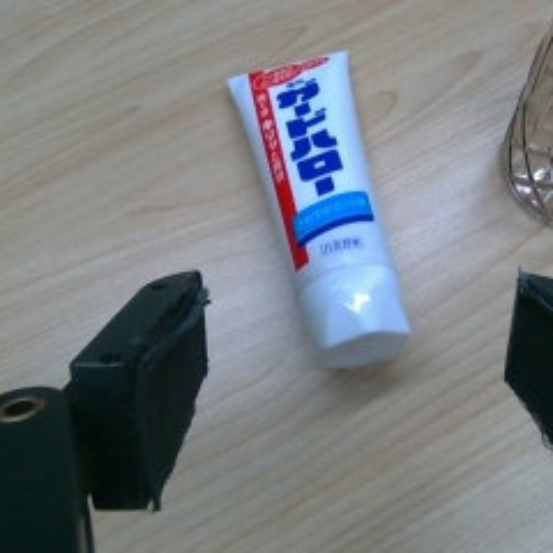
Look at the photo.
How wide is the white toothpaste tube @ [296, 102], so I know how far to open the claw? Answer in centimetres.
3.8
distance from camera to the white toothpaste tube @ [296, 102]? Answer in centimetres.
22.1
